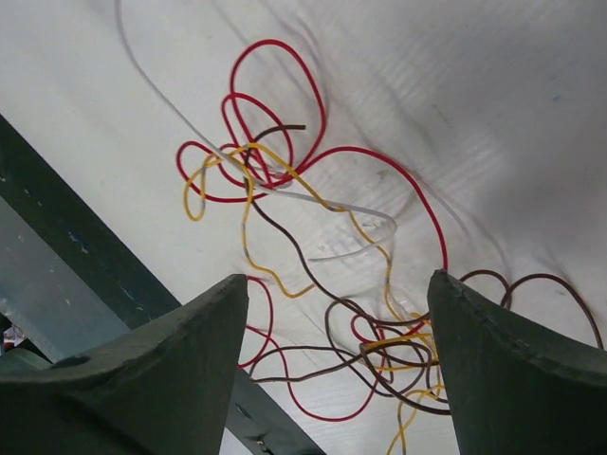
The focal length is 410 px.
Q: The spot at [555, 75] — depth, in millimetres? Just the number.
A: 120
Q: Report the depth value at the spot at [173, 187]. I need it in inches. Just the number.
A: 10.4
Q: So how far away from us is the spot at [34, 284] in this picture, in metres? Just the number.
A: 0.549
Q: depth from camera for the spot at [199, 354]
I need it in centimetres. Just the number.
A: 9.9
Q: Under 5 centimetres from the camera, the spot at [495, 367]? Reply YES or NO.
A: NO
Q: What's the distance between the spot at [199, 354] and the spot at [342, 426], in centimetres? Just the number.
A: 24.9
